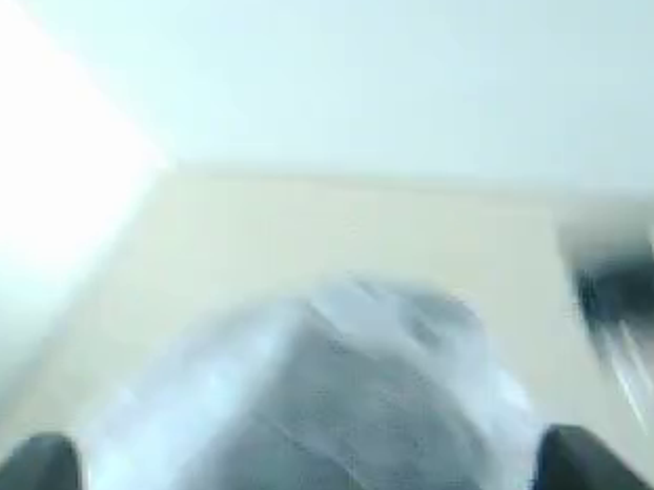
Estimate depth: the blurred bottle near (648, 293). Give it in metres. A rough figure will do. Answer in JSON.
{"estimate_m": 0.61}
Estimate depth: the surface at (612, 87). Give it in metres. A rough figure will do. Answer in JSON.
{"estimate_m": 0.57}
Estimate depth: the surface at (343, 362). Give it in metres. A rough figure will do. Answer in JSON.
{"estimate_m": 0.39}
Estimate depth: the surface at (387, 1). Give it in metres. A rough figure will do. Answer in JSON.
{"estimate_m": 0.60}
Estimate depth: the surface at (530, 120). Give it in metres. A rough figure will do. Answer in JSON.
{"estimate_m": 0.64}
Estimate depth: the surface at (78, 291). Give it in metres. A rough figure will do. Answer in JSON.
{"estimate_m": 0.98}
